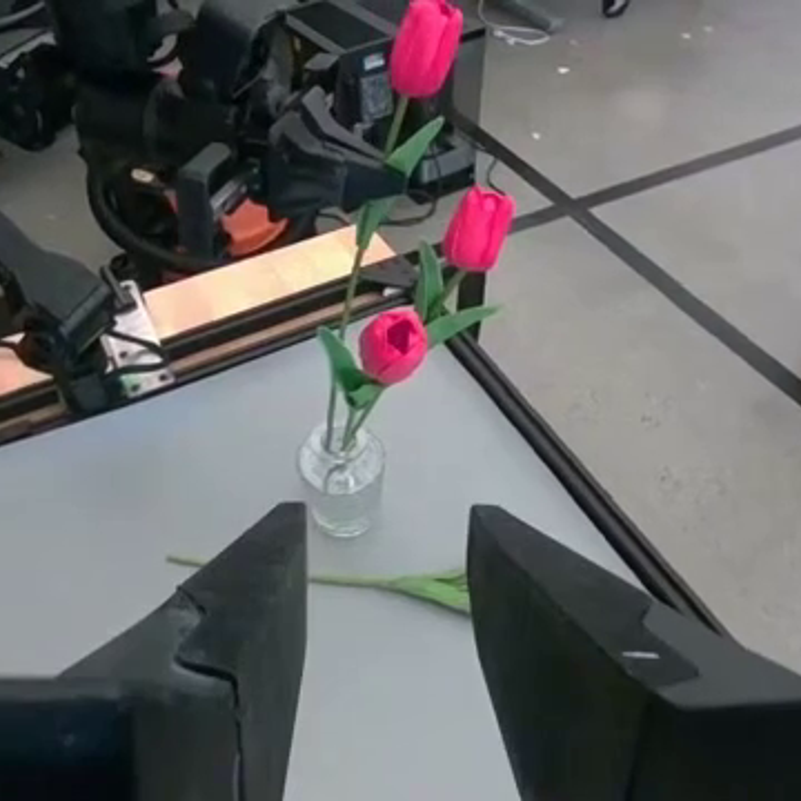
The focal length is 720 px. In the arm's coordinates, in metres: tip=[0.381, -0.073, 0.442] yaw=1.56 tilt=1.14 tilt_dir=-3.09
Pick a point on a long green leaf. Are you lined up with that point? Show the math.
Long green leaf: pixel (450, 323)
Spot straight below the gripper: below the picture
Error right in the picture ≈ 0.040 m
Error up in the picture ≈ 0.281 m
Picture right, in the arm's axes = (cos(yaw), sin(yaw)) = (cos(1.56), sin(1.56)) = (0.011, 1.000)
Picture up, in the arm's axes = (-sin(yaw), cos(yaw)) = (-1.000, 0.011)
Move = error right · picture right + error up · picture up = 0.040 · (0.011, 1.000) + 0.281 · (-1.000, 0.011) = (-0.281, 0.043) m
Goal = tip + move = (0.381, -0.073) + (-0.281, 0.043) = (0.100, -0.030) m
Length of the move = √((-0.281)² + 0.043²) = 0.284 m
Lined up (within 0.02 m)? 0.284 ≥ 0.02, so no
